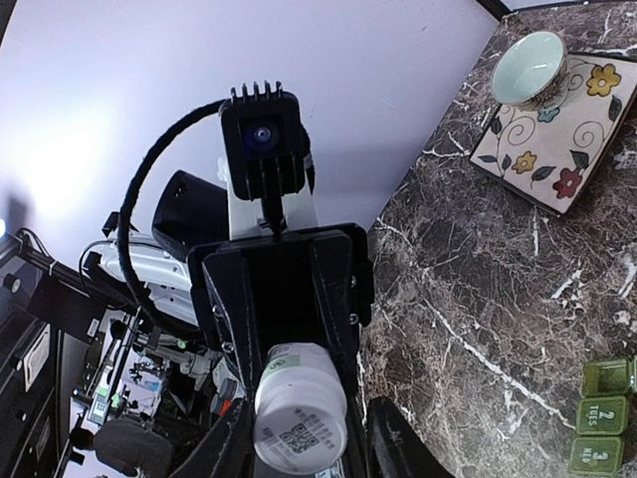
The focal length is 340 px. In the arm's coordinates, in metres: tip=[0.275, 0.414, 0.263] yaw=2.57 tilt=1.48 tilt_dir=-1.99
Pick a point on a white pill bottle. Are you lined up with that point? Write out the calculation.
White pill bottle: pixel (300, 400)
Going straight down, the gripper lands at: (310, 413)
Gap right in the image ≈ 0.013 m, ignoring height (the point only appears left of the landing spot because of the viewpoint)
Gap up in the image ≈ -0.004 m
Image right, in the arm's axes = (cos(yaw), sin(yaw)) = (cos(2.57), sin(2.57)) = (-0.841, 0.541)
Image up, in the arm's axes = (-sin(yaw), cos(yaw)) = (-0.541, -0.841)
Move = gap right × image right + gap up × image up = 0.013 × (-0.841, 0.541) + (-0.004) × (-0.541, -0.841) = (-0.009, 0.010) m
Target = tip + move = (0.275, 0.414) + (-0.009, 0.010) = (0.266, 0.424) m
Distance to move = √((-0.009)² + 0.010²) = 0.013 m
Lined up (within 0.02 m)? 0.013 < 0.02, so yes
